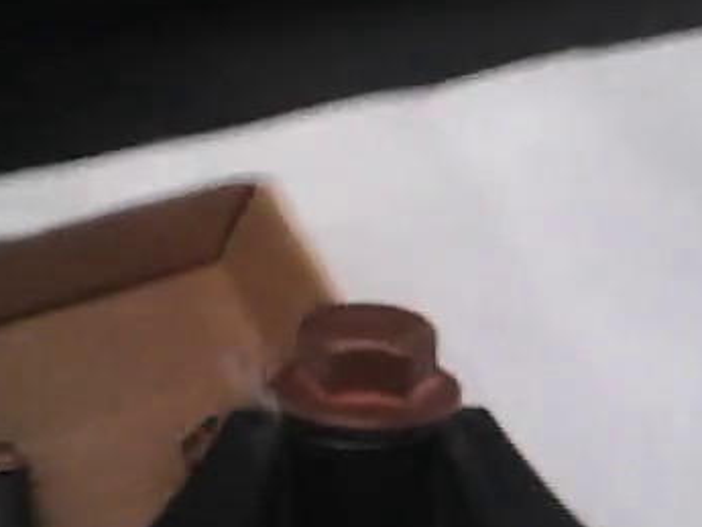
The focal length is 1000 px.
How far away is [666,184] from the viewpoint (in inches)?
13.25

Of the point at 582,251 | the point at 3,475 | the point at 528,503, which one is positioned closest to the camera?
the point at 528,503

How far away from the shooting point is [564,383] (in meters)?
0.294

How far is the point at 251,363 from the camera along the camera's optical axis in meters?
0.277

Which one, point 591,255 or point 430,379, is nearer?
point 430,379

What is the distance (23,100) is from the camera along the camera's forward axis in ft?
0.954

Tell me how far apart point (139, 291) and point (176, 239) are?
0.020m

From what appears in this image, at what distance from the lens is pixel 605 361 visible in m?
0.301

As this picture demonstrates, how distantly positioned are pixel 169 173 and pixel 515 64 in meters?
0.131

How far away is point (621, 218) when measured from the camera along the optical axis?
12.79 inches

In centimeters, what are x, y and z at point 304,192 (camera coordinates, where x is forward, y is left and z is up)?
(29.7, 1.4, 2.1)

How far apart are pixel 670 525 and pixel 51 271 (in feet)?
0.591

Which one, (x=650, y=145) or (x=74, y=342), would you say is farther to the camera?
(x=650, y=145)

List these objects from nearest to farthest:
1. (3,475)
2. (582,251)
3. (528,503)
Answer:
(528,503) < (3,475) < (582,251)

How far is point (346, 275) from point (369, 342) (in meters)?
0.184

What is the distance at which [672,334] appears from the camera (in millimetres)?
311

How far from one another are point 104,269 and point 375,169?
0.089 meters

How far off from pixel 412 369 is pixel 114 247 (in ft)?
0.558

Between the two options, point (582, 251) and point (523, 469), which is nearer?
point (523, 469)

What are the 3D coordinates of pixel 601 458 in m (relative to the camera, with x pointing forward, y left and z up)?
(0.287, -0.070, -0.055)

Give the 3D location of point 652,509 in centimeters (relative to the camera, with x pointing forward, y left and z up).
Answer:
(28.4, -8.3, -6.8)

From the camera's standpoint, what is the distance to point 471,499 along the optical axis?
9.5cm

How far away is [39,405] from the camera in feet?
0.847
